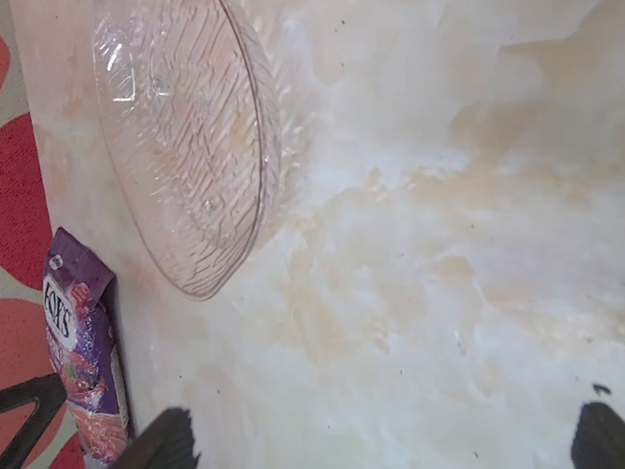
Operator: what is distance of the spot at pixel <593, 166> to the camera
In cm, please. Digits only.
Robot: 9.9
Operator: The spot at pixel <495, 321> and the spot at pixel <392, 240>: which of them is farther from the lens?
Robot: spot at pixel <392, 240>
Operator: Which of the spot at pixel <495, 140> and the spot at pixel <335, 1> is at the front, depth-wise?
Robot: spot at pixel <495, 140>
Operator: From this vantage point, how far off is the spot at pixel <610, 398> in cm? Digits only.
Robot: 11.3
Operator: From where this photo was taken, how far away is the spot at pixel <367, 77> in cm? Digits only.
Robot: 14.3
